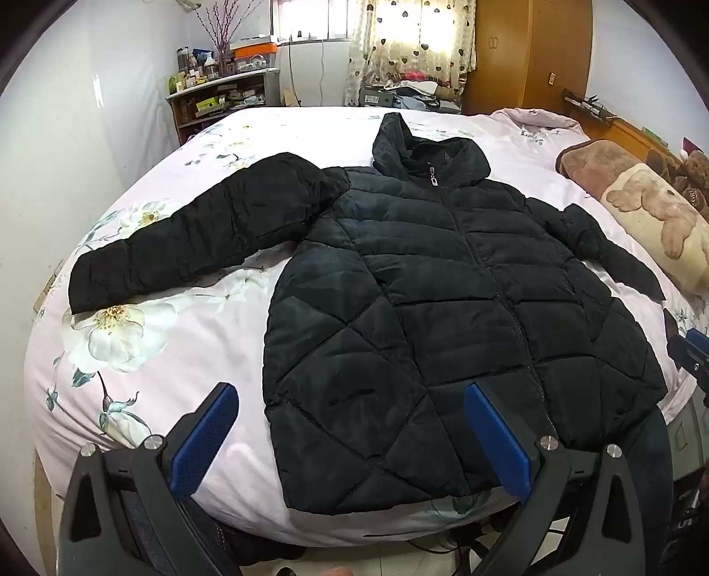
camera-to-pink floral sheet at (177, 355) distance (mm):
228
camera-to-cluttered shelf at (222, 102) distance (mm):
1307
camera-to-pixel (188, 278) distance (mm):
288
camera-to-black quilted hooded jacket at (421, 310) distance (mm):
249
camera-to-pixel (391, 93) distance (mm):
1436
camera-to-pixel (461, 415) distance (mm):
192
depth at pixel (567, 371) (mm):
205
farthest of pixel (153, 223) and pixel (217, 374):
pixel (153, 223)
